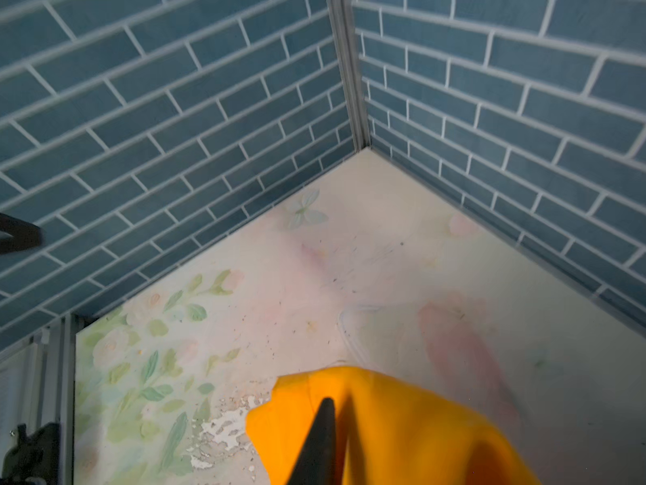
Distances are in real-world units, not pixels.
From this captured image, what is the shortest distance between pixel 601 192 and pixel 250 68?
55.0 cm

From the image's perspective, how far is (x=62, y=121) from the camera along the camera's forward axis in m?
0.434

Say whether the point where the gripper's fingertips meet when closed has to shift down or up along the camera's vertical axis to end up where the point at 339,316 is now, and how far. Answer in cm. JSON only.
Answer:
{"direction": "down", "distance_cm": 5.9}

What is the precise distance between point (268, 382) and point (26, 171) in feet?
1.493

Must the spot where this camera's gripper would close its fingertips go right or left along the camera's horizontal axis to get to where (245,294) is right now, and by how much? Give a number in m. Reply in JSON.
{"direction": "left", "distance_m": 0.147}

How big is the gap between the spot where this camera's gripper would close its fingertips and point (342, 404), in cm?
1.3

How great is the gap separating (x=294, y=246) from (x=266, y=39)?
1.130 feet

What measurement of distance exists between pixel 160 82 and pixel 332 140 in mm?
353

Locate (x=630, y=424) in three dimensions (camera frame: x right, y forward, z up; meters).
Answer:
(0.344, 0.265, -0.190)

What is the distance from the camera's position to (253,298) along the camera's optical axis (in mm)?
502

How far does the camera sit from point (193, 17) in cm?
43.5

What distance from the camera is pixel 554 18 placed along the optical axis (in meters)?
0.253

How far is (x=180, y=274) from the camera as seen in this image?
1.927ft

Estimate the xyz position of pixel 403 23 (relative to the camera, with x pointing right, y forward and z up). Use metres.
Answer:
(0.126, 0.420, 0.315)

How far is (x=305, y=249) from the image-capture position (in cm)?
53.9

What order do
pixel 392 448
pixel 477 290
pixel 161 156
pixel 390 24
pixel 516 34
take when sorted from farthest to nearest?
pixel 161 156, pixel 390 24, pixel 477 290, pixel 516 34, pixel 392 448

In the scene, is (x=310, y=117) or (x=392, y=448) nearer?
(x=392, y=448)

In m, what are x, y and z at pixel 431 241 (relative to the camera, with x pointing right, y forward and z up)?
(0.195, 0.471, 0.001)

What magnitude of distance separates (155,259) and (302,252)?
32.8 centimetres

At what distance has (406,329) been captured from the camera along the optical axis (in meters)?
0.396

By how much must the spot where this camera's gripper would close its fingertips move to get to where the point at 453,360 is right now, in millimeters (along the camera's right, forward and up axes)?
(170, 262, -98)

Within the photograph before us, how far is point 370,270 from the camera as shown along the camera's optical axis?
0.471 meters

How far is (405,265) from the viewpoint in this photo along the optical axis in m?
0.458

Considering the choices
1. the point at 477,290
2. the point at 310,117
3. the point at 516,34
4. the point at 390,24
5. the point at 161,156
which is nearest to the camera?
the point at 516,34

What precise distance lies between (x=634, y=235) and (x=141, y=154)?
2.336ft

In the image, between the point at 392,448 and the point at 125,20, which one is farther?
the point at 125,20

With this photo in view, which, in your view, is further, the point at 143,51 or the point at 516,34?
the point at 143,51
